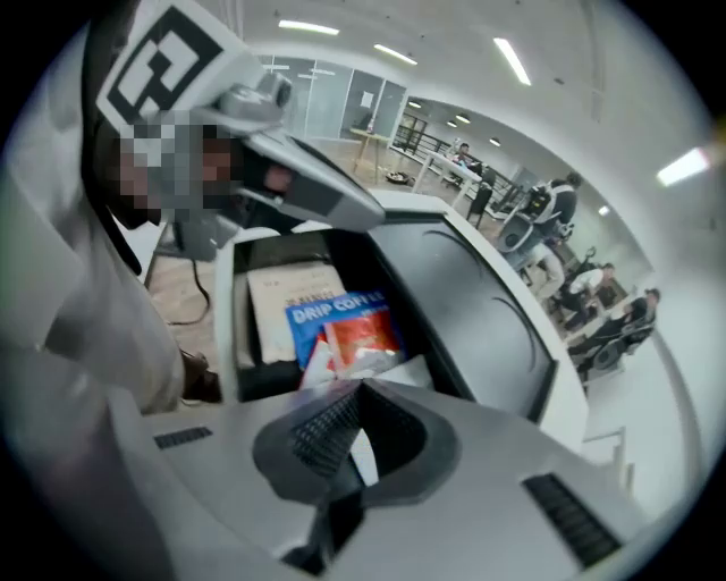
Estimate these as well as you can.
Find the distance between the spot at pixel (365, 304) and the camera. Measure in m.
0.150
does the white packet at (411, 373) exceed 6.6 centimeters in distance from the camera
Yes.
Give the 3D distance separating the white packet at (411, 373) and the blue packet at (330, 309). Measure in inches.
3.2
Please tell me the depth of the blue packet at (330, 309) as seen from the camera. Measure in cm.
14.1
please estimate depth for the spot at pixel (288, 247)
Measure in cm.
15.2
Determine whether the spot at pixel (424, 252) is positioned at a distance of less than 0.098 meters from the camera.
No.
